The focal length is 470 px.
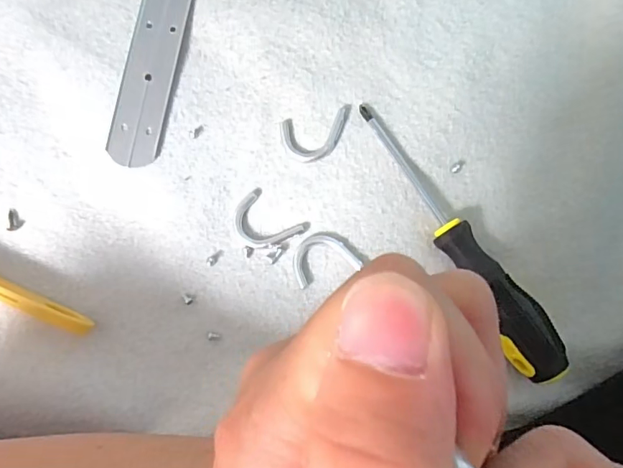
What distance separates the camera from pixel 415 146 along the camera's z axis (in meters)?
0.310

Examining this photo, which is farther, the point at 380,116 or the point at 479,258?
the point at 380,116

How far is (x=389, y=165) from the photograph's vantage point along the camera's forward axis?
309mm

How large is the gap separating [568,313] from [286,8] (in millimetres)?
274

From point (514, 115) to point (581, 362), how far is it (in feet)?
0.536

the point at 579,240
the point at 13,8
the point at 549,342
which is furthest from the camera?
the point at 13,8

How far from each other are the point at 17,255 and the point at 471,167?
302 millimetres

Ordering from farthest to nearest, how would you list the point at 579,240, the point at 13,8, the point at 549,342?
the point at 13,8, the point at 579,240, the point at 549,342

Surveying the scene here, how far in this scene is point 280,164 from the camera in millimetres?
314

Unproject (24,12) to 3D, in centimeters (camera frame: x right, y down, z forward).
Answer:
(-20.3, -15.6, 32.9)

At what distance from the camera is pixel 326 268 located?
303 millimetres

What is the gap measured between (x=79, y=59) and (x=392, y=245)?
253 millimetres

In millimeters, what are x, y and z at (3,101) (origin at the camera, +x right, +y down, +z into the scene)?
(-213, -92, 323)

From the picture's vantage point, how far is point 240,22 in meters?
0.327

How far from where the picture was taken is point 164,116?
0.318m

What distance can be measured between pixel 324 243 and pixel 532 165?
145mm

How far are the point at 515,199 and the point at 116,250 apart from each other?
26.2 centimetres

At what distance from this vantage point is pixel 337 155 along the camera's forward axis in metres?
0.312

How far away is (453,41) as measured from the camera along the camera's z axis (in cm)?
32.2

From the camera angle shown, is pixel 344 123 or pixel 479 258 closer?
pixel 479 258

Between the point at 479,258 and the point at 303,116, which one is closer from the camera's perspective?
the point at 479,258

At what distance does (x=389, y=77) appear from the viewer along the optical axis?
0.321 m

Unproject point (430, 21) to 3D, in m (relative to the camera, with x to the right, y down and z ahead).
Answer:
(0.083, -0.149, 0.325)
